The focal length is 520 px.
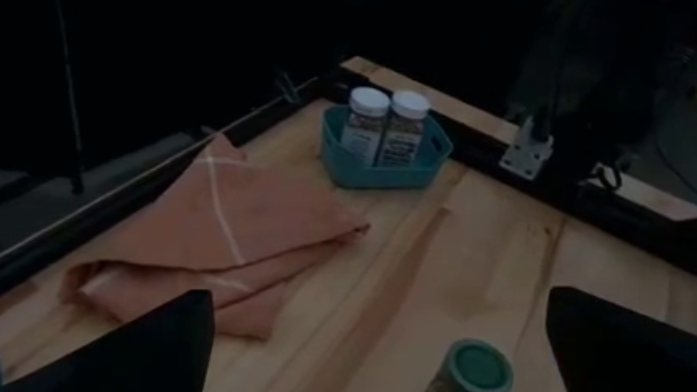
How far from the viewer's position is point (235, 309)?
44.2 cm

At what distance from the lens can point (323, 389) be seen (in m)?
0.417

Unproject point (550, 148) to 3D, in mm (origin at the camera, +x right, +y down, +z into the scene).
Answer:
(291, -68, 762)

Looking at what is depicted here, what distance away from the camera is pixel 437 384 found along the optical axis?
0.341 meters

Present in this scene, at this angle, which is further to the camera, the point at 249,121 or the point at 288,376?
the point at 249,121

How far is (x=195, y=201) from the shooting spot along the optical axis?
52.9 centimetres

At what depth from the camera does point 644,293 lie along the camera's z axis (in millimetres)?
608

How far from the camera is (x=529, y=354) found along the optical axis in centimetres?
49.6

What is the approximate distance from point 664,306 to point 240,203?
19.48 inches

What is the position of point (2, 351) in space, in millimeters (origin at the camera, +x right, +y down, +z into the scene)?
(-264, 118, 380)

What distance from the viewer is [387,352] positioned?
18.12 inches

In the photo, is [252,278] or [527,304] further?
[527,304]

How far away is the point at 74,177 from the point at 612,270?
1.701 m

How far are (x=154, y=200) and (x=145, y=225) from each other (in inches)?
2.35

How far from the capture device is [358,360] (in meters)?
0.447

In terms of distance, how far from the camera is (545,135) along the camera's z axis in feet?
2.574

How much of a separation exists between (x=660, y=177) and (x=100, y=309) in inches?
120.99

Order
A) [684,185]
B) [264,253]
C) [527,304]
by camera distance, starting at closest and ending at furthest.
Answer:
[264,253], [527,304], [684,185]

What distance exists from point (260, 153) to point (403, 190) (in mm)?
186

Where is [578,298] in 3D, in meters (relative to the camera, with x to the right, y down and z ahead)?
(0.043, 0.019, 0.098)

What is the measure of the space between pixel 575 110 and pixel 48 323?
2.029 ft

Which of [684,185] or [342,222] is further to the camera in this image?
[684,185]

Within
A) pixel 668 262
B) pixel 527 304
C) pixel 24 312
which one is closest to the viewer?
pixel 24 312
